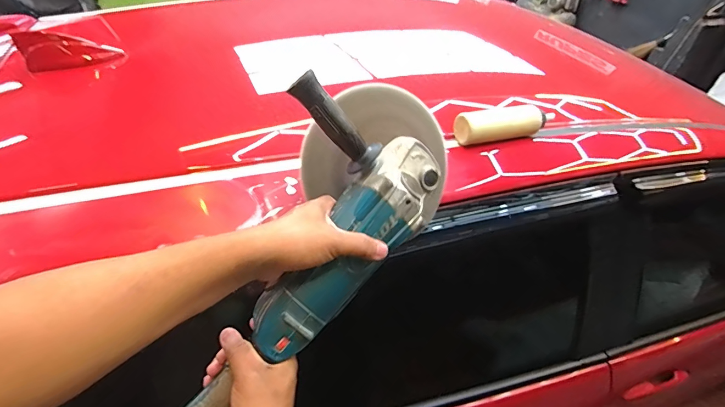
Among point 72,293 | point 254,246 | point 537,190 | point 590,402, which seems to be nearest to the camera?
point 72,293

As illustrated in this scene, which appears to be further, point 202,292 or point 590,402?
point 590,402

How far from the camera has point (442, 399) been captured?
0.78 meters

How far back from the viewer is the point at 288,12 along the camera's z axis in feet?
4.62

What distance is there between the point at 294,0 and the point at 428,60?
0.59 meters

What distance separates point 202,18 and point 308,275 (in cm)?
119.6

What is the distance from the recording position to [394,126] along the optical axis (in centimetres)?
55.5

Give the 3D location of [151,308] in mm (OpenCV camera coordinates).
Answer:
(-168, 84, 314)

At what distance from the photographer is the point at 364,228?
431 mm

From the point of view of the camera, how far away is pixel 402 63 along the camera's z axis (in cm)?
163.7

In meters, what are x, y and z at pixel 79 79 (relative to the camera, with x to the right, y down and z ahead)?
(-0.597, -0.262, 0.828)

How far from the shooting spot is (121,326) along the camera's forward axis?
29.8 cm

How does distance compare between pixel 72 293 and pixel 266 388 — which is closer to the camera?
pixel 72 293

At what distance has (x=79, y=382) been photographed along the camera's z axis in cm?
29.4

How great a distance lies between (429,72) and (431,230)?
1.20m

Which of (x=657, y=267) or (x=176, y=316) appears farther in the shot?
(x=657, y=267)

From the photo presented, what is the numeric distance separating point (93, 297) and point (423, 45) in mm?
1560

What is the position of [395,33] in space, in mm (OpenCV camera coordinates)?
(133, -680, 1570)

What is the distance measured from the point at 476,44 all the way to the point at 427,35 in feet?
0.67

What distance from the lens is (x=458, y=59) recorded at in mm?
1630

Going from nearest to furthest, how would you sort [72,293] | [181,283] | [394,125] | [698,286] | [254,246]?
1. [72,293]
2. [181,283]
3. [254,246]
4. [394,125]
5. [698,286]

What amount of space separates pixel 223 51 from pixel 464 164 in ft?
3.59

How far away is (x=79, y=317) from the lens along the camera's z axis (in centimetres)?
28.0
